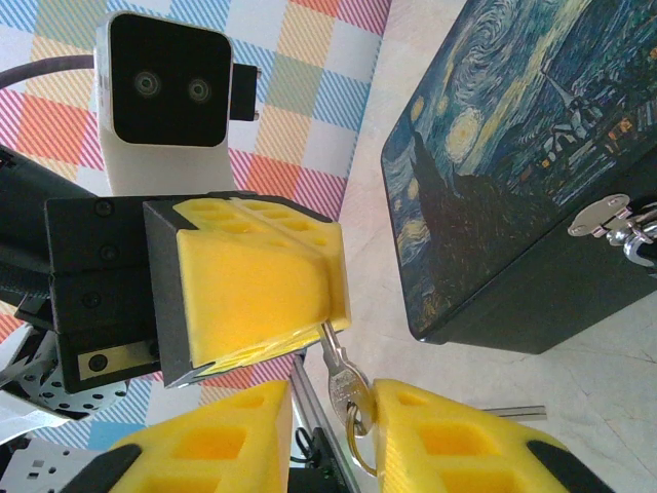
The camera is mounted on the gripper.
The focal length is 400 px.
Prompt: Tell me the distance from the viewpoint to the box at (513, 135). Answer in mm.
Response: 184

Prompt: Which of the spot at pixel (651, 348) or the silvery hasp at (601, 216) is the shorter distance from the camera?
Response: silvery hasp at (601, 216)

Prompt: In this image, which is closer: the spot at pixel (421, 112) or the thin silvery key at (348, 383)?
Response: thin silvery key at (348, 383)

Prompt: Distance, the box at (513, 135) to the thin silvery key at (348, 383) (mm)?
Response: 150

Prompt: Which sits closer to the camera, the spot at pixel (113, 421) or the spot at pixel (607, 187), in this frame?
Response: spot at pixel (607, 187)

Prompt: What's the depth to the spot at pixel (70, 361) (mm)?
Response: 134

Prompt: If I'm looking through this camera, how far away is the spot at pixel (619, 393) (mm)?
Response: 201

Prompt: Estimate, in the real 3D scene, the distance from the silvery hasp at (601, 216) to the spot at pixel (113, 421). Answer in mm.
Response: 812

